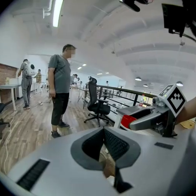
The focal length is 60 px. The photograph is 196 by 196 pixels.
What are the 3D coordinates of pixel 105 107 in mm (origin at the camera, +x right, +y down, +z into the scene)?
(202, 244, 1473)

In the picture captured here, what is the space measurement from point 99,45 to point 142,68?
4.030 meters

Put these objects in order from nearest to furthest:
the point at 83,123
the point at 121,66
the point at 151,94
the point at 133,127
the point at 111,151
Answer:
the point at 111,151 < the point at 133,127 < the point at 151,94 < the point at 83,123 < the point at 121,66

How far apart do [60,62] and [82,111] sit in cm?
165.6

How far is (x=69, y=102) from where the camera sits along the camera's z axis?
2651 mm

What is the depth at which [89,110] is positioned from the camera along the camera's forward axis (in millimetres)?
1368

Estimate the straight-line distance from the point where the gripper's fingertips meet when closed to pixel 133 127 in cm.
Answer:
9.2

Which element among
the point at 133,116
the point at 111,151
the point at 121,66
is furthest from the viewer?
the point at 121,66

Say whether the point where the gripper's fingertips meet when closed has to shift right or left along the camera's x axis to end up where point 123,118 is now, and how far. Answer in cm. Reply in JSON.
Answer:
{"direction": "right", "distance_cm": 7.1}

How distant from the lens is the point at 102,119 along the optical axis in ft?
5.547

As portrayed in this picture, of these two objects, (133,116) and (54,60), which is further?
(54,60)

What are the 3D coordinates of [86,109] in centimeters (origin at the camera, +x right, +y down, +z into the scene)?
(-43.3, 45.9, 216.6)

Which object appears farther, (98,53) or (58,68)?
(98,53)

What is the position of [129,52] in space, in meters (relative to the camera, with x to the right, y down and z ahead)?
(1.990, -3.018, 2.833)

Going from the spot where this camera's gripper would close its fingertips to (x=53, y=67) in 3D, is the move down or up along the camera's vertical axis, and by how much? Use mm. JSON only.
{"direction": "up", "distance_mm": 472}

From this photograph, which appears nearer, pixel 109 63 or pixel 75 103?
pixel 75 103

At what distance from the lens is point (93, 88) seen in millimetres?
1441

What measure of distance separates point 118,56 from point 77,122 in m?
4.909

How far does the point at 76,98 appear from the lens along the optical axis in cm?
347.6

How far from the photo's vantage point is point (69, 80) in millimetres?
943

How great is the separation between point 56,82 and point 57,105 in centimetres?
33.7

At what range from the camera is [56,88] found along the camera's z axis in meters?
0.766

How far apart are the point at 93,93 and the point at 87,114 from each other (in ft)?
2.748

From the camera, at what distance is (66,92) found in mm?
906

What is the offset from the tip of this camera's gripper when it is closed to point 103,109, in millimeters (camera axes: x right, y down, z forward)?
(102, 208, 1204)

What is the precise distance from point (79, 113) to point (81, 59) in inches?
112.76

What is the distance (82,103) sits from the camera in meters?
2.868
